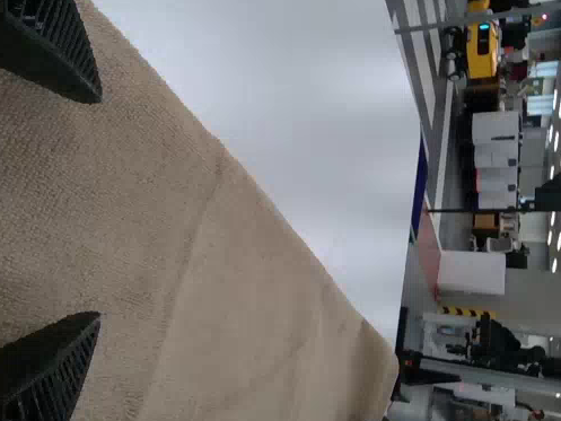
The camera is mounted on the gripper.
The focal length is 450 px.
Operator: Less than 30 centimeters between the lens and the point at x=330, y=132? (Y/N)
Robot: N
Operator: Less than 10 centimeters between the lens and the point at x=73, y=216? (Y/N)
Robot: N
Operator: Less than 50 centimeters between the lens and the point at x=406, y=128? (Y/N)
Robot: N
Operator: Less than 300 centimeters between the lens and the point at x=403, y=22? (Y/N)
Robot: N
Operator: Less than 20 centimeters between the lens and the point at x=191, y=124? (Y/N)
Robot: N
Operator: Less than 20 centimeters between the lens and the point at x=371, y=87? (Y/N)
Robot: N
